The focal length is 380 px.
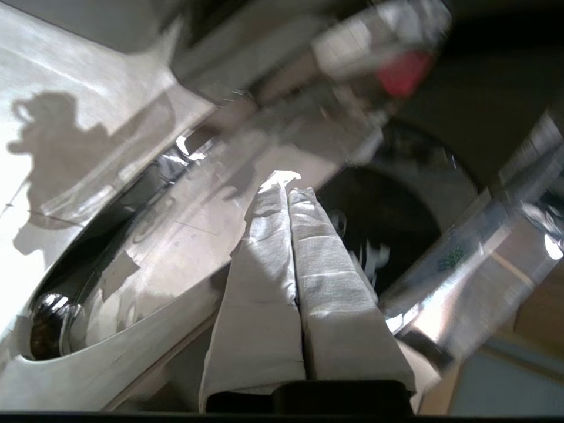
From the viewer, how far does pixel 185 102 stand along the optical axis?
0.923m

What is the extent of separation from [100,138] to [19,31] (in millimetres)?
251

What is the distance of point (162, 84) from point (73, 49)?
196mm

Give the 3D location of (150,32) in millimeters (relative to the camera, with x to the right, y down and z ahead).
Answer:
(-260, -355, 745)

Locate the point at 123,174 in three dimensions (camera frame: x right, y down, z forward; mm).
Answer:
(-362, -84, 850)

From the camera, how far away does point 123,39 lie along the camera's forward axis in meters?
0.769

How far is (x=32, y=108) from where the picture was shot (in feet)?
2.449

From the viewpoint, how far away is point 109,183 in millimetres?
835

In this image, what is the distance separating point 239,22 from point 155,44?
0.380m

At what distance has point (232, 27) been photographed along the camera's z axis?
1.985 feet

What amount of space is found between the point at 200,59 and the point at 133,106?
0.208 meters

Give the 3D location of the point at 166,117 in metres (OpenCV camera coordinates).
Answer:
(-0.276, -0.225, 0.900)

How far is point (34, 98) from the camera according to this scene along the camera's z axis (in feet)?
2.451

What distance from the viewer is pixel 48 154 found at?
2.513 feet

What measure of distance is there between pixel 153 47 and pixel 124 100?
0.142 meters

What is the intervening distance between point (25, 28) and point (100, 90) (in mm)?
174

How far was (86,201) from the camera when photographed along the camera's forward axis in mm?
812

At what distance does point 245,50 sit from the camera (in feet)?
2.168
